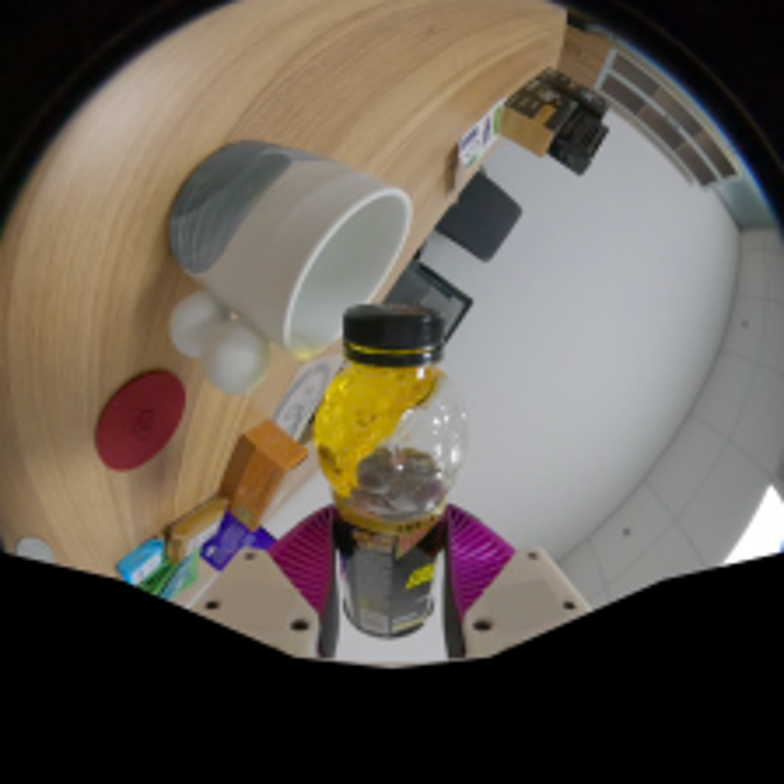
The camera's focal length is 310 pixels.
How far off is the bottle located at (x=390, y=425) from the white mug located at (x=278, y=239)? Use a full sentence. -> The actual distance between the white mug located at (x=278, y=239) and the bottle located at (x=390, y=425) is close to 7.0 centimeters.
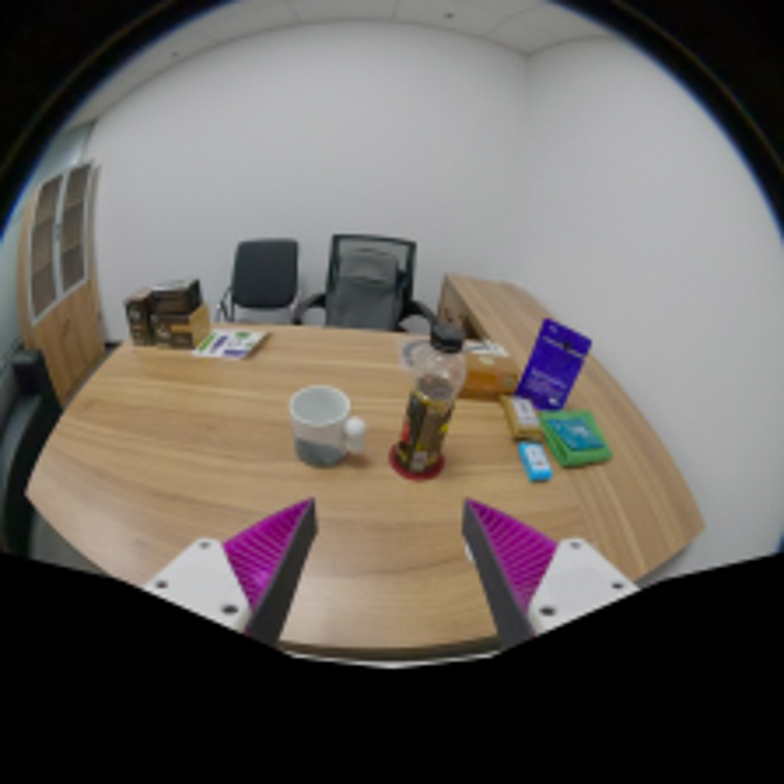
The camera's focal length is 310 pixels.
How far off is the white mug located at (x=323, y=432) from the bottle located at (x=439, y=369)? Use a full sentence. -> The actual distance between the bottle located at (x=439, y=369) and the white mug located at (x=323, y=432) is close to 17.7 centimeters.
